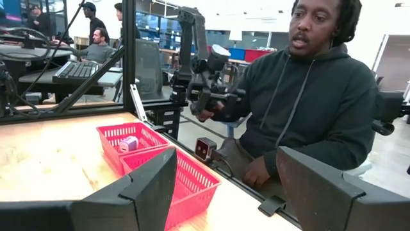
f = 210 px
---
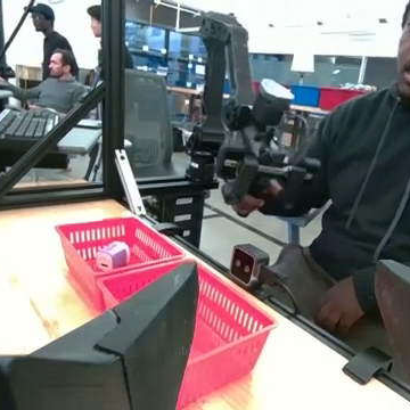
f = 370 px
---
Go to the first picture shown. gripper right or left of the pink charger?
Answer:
right
